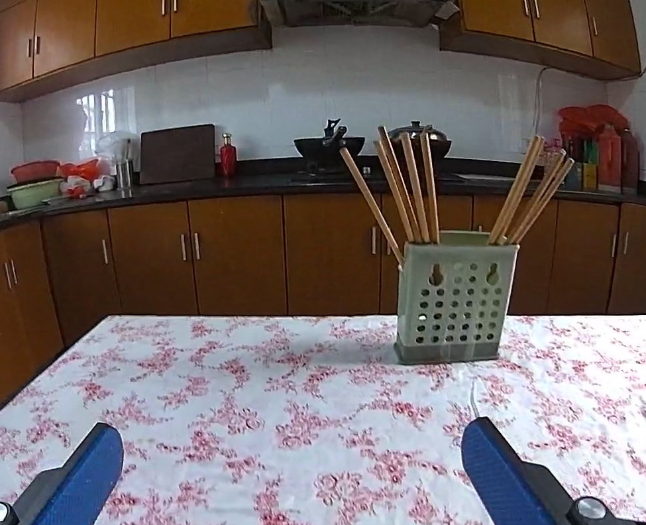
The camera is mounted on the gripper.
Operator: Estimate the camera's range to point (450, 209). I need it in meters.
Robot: 1.60
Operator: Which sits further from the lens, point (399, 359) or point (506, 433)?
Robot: point (399, 359)
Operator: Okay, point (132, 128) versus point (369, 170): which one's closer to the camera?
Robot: point (369, 170)
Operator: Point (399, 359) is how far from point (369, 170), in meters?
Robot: 1.42
